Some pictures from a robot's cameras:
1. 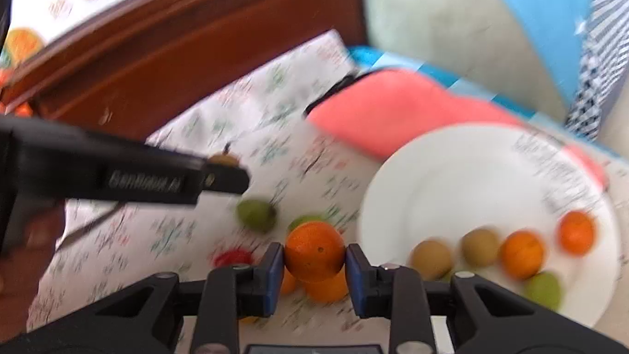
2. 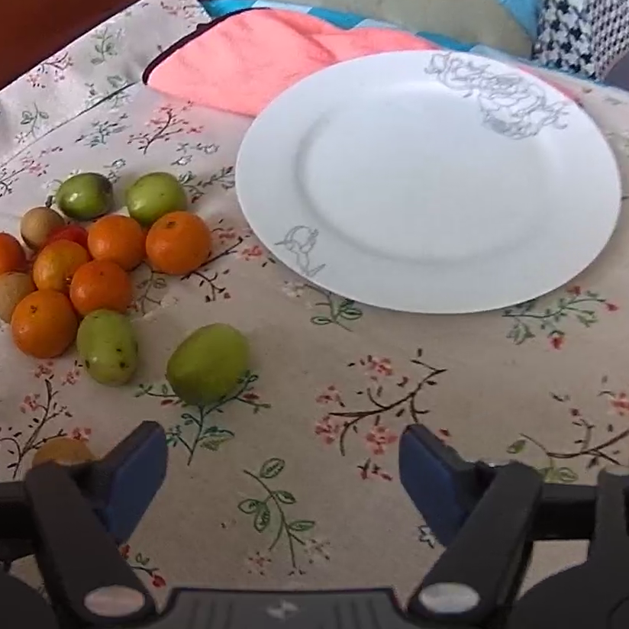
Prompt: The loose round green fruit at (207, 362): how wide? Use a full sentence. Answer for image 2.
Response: The width of the loose round green fruit at (207, 362) is 3.6 centimetres.

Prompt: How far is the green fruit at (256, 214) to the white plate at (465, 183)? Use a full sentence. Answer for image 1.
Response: Measured point to point, the green fruit at (256, 214) and the white plate at (465, 183) are 16.9 centimetres apart.

